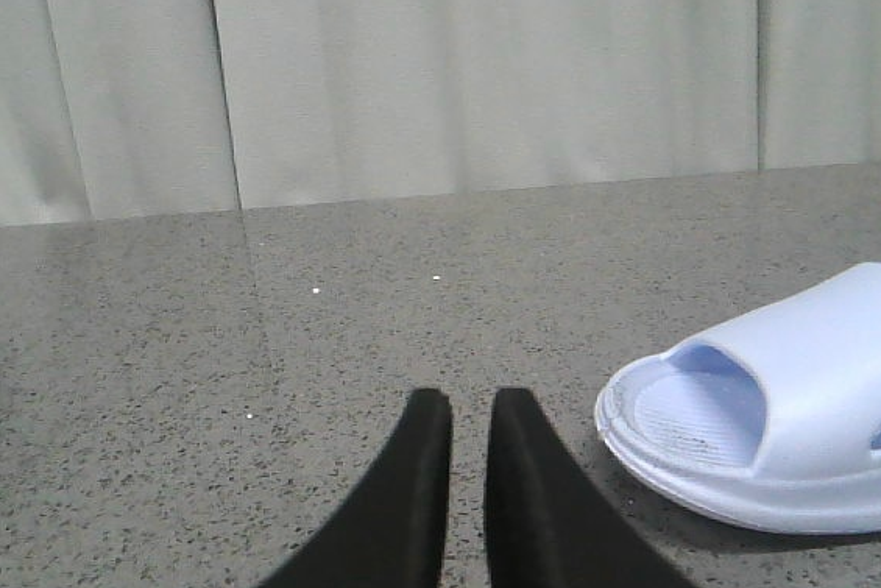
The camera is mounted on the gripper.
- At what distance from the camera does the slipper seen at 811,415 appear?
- Roughly 235 mm.
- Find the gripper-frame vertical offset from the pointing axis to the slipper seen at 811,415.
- 65 mm down.
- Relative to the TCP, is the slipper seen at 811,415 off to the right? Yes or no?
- Yes.
